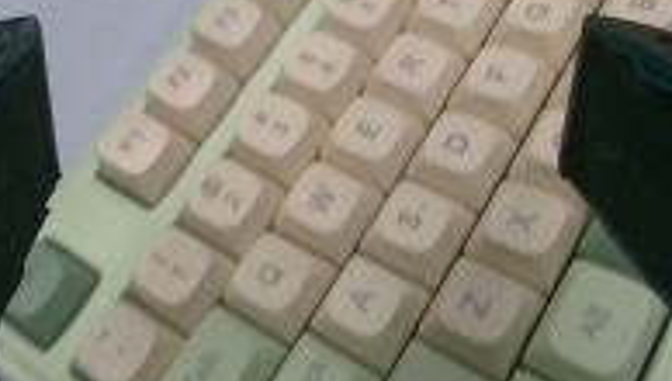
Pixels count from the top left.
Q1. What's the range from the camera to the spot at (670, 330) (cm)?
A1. 14.0 centimeters.

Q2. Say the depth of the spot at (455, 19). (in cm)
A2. 17.1 centimeters.

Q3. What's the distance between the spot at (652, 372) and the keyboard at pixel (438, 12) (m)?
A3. 0.086 meters.

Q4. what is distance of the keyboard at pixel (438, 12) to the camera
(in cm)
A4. 17.3 centimeters.

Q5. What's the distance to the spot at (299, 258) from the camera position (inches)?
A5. 6.1 inches.

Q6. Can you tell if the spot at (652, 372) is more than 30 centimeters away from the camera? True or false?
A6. False.

